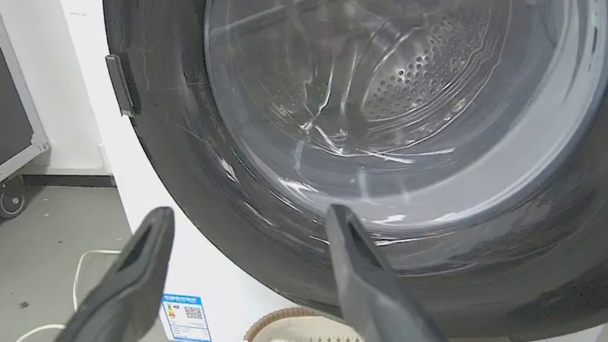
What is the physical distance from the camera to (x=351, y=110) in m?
0.428

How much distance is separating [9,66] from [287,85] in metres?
0.959

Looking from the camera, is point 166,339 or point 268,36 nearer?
point 268,36

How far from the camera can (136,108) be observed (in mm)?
372

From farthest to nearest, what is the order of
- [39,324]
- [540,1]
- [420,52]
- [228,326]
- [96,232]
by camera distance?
[96,232]
[39,324]
[228,326]
[420,52]
[540,1]

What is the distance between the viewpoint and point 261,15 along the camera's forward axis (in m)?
0.380

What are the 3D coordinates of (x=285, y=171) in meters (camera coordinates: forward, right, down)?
(0.445, -0.022, 0.000)

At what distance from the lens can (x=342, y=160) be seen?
0.446m

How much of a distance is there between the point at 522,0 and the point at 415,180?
186 mm

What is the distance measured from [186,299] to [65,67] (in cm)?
79.5

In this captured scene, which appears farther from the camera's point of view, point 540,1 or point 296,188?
point 296,188

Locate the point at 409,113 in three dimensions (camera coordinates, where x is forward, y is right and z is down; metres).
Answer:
(0.421, 0.109, -0.060)

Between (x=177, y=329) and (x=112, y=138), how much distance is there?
1.088 ft

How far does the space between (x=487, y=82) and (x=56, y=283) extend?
0.880m

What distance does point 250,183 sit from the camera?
0.421 m

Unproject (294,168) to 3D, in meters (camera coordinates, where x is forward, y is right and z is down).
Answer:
(0.447, -0.012, -0.002)

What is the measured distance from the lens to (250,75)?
0.406 metres

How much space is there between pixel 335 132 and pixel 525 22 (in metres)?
0.197

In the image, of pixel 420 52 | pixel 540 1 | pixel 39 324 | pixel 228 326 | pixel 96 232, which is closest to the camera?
pixel 540 1

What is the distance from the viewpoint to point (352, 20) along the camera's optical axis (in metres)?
0.387

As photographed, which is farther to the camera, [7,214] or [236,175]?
[7,214]

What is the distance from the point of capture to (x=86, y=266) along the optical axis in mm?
825

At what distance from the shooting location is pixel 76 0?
36.3 cm
